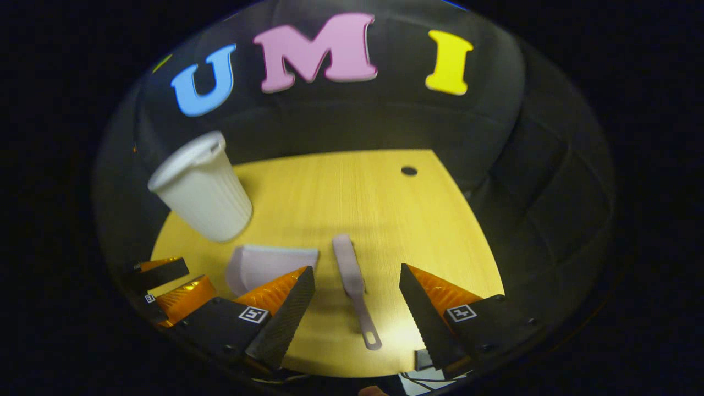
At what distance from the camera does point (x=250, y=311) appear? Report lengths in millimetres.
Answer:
I'd estimate 62 millimetres.
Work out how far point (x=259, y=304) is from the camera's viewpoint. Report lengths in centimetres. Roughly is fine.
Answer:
Its depth is about 8 centimetres.
